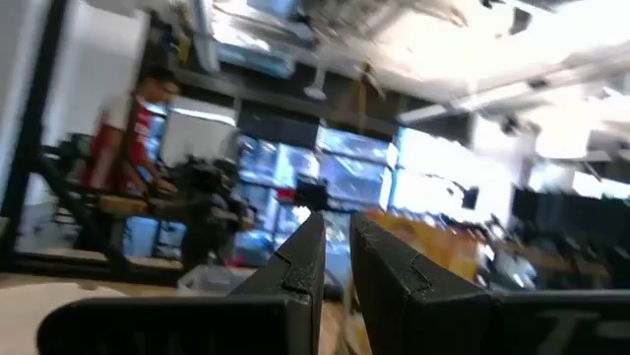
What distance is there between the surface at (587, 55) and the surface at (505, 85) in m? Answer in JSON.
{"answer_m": 0.7}
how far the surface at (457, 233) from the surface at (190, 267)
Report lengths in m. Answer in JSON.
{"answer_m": 0.6}
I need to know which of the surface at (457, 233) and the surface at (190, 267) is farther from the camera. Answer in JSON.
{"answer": "surface at (190, 267)"}
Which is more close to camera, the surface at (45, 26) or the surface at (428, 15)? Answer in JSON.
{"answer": "surface at (45, 26)"}
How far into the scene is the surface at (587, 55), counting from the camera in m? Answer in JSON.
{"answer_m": 2.8}
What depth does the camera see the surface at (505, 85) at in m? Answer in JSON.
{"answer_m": 3.4}
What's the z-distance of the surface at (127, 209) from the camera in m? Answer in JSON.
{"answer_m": 1.7}
